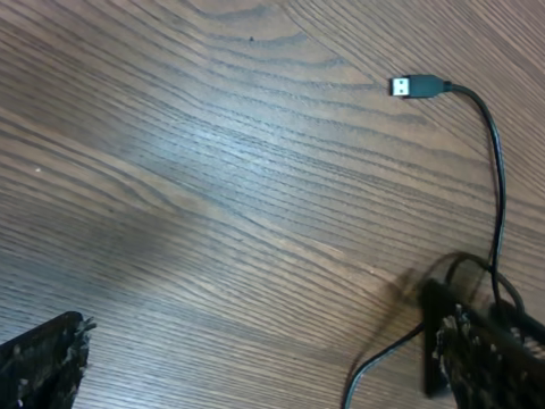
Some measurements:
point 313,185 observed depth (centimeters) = 26
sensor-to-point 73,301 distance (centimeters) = 21
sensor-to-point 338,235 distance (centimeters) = 27
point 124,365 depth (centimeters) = 23
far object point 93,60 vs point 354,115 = point 354,115
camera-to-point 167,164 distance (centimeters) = 22
